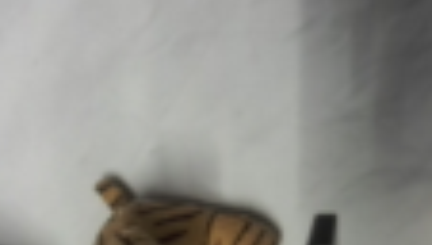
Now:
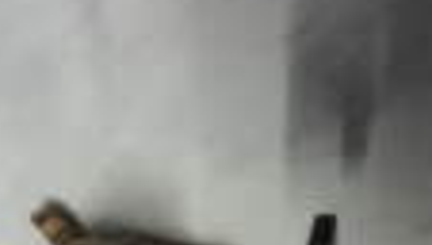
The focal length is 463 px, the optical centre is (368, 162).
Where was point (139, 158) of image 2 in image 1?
[182, 134]
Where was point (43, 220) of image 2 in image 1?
[105, 188]
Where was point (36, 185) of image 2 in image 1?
[97, 161]
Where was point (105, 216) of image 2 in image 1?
[153, 184]
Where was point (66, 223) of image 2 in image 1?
[123, 191]
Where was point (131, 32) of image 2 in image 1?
[180, 34]
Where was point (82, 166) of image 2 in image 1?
[136, 143]
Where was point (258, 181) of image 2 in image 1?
[276, 147]
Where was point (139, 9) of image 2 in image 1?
[186, 16]
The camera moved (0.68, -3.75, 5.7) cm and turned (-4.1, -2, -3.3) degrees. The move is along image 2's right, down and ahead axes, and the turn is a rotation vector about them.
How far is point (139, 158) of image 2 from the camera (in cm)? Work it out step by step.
Same point in image 1: (182, 134)
Lens distortion: small
Corrected for the turn = (182, 134) rotated by (4.1, 2, 3.3) degrees = (202, 91)
Disparity in y = 91 - 158 = -67 px
Pixels from centre = 91 - 162 = -71 px
Depth = (focal length * move down - pixels from centre * move ahead) / disparity = (463 * (-3.75) - (-71) * 5.7) / (-67) = (-1736.25 - (-404.7)) / (-67) = -1331.55 / (-67) = 19.9 cm
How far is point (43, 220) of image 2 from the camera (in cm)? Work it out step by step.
Same point in image 1: (105, 188)
Lens distortion: small
Corrected for the turn = (105, 188) rotated by (4.1, 2, 3.3) degrees = (126, 140)
Disparity in x = 126 - 43 = 83 px
Pixels from centre = 126 - 368 = -242 px
Depth = (focal length * move right - pixels from centre * move ahead) / disparity = (463 * 0.68 - (-242) * 5.7) / 83 = (314.84 - (-1379.4)) / 83 = 1694.24 / 83 = 20.4 cm
